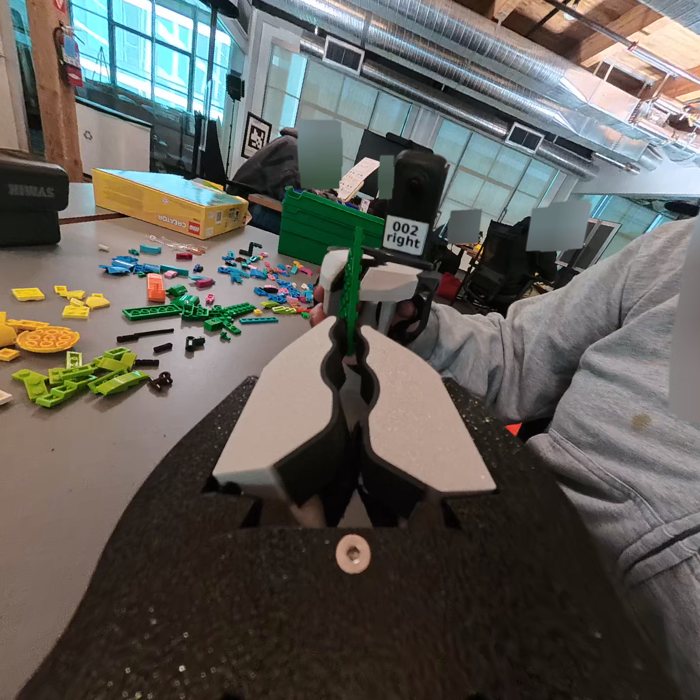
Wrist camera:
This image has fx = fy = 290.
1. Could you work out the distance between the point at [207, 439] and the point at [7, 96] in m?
5.67 meters.
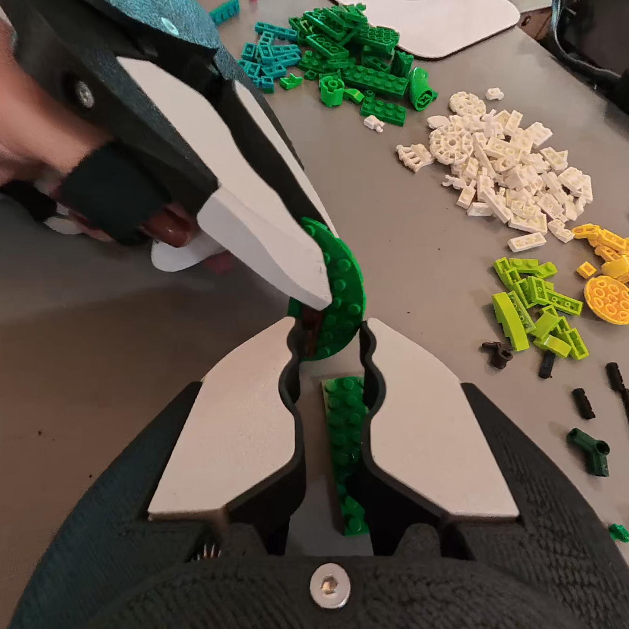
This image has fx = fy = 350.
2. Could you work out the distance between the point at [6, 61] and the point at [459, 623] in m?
0.18 meters.
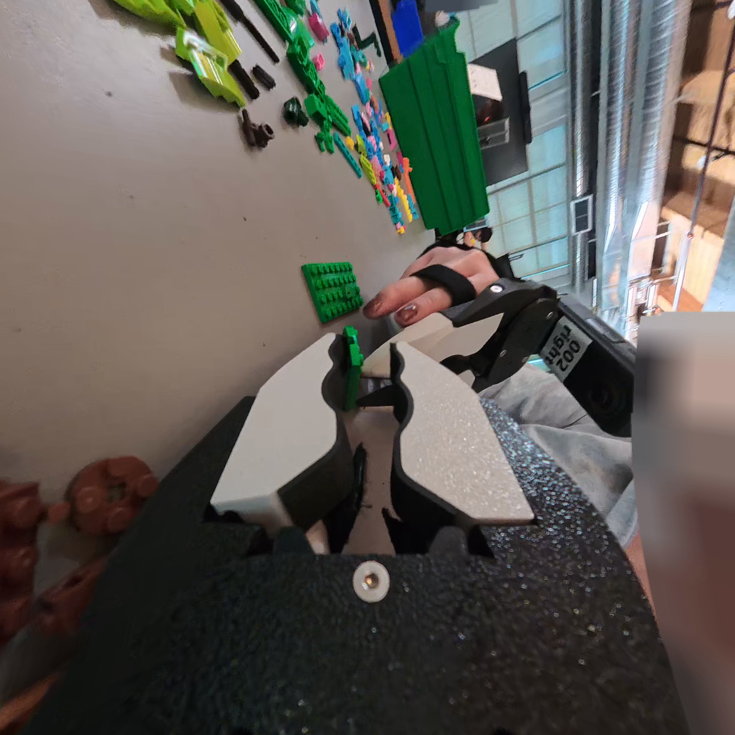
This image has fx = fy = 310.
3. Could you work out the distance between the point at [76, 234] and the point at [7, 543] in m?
0.07 meters.
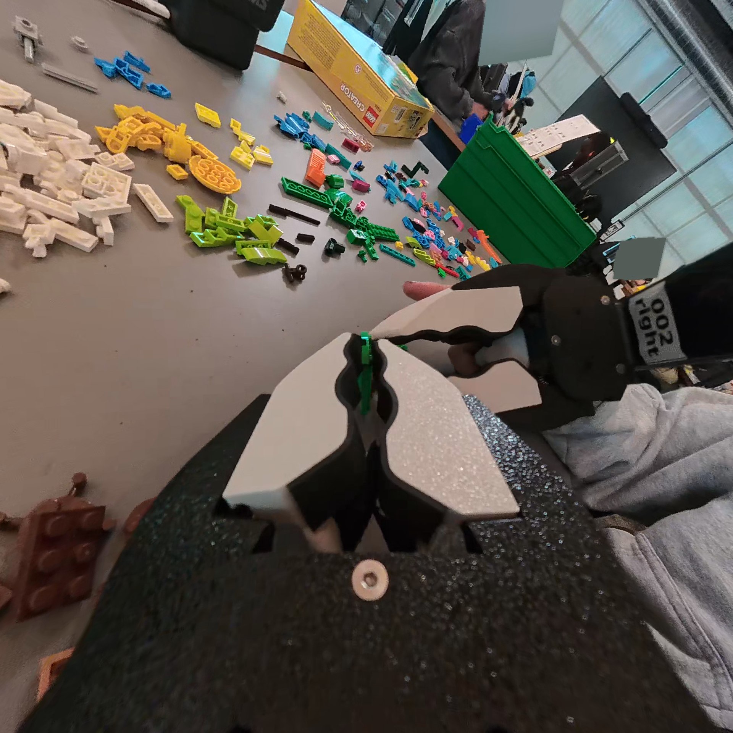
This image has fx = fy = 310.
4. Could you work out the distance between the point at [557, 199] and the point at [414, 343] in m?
0.47 meters.
